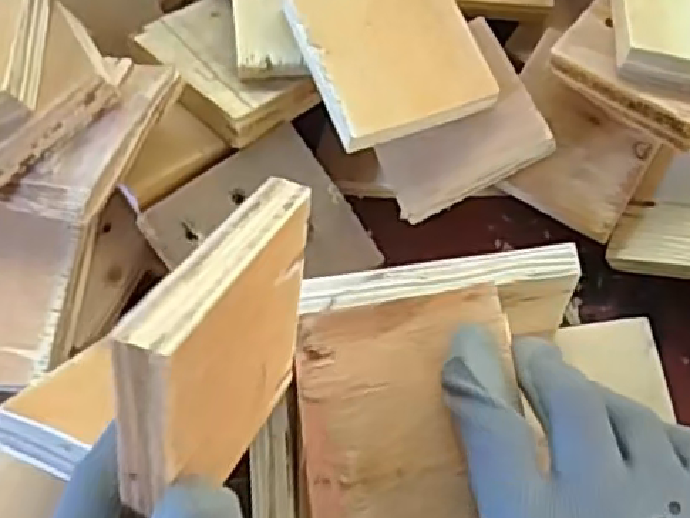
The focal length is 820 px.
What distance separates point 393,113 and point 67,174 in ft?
0.50

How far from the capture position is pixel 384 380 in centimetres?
32.4

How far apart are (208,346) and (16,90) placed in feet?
0.71

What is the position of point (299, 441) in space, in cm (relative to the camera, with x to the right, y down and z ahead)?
(-1.6, 7.0, 32.8)

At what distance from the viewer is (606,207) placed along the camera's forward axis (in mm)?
411

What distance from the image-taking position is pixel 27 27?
41.9cm

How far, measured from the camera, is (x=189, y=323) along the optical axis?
0.23m

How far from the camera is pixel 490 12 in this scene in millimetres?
438

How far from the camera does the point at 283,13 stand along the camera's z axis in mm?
418

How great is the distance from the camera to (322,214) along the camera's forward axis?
42.6cm

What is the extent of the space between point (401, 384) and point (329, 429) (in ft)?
0.10

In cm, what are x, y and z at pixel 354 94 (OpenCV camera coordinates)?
(0.6, -8.0, 39.4)

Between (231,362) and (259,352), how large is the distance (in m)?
0.03

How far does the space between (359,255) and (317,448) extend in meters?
0.14

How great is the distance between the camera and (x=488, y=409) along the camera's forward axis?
291 mm

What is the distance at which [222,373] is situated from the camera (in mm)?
257

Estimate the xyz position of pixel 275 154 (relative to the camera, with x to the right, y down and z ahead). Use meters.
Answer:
(-0.034, -0.055, 0.428)
